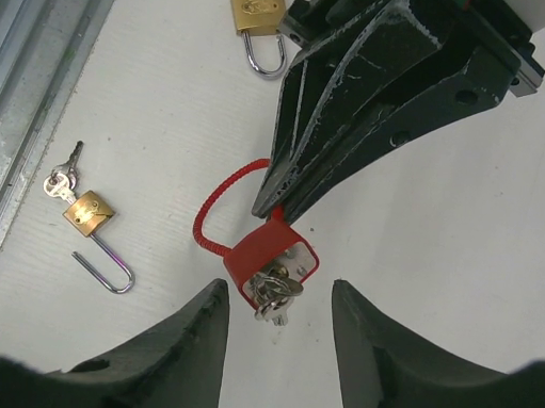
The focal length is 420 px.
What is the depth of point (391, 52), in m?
0.141
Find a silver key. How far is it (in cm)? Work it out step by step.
Pixel: (57, 184)
Edge pixels: (52, 173), (63, 199)
Span in pixels = √((63 − 52)² + (199 − 173)²) = 28 px
True span ≈ 2.2 cm
Depth = focal length × true span ÷ span in pixels = 420 × 2.2 ÷ 28 = 33.0 cm
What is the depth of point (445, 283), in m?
0.408
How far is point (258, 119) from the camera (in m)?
0.374
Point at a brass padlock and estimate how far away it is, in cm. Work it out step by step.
Pixel: (90, 211)
Edge pixels: (75, 226), (103, 199)
Span in pixels = √((103 − 75)² + (226 − 199)²) = 39 px
True span ≈ 3.0 cm
Depth = focal length × true span ÷ span in pixels = 420 × 3.0 ÷ 39 = 32.3 cm
